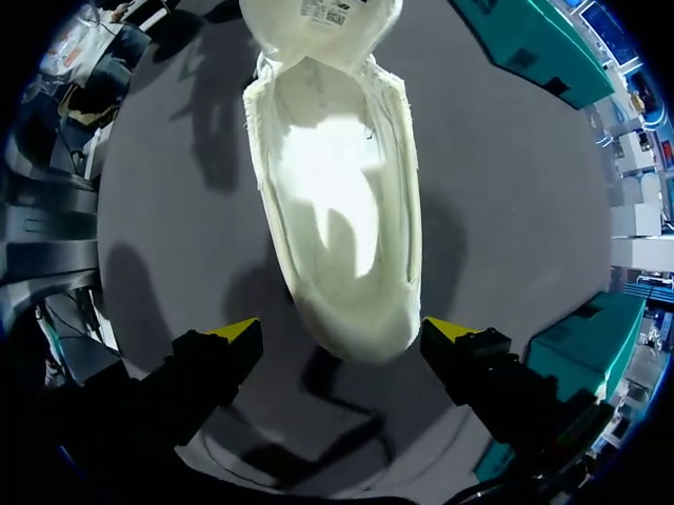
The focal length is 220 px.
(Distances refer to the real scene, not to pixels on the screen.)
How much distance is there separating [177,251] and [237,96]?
0.583 feet

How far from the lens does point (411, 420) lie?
19.6 cm

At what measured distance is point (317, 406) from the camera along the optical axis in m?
0.193

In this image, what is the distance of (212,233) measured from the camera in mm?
187

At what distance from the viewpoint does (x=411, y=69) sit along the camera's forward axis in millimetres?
190

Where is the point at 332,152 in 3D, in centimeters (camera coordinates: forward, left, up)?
(17.2, 0.8, 7.4)

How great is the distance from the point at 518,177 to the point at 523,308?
0.522ft

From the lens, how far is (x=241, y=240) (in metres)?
0.188

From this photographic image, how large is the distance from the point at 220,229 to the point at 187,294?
0.079 meters

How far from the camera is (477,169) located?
19.3 cm

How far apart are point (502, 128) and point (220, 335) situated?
325 mm

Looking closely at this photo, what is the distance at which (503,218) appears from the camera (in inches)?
7.65

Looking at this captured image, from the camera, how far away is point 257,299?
7.44 inches

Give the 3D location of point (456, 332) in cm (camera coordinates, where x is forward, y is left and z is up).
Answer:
(8.3, -5.0, -4.0)

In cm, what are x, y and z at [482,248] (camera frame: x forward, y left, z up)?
(19.4, -14.3, -0.7)

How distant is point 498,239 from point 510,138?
5.17 inches

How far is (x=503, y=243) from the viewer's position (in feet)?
0.639

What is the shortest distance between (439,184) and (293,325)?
189mm
